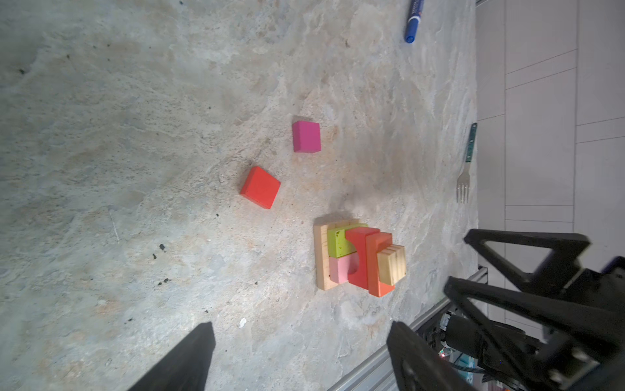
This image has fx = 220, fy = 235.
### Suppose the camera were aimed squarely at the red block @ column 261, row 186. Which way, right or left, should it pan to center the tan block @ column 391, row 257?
right

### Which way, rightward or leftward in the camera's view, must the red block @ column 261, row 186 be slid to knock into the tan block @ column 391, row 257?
rightward

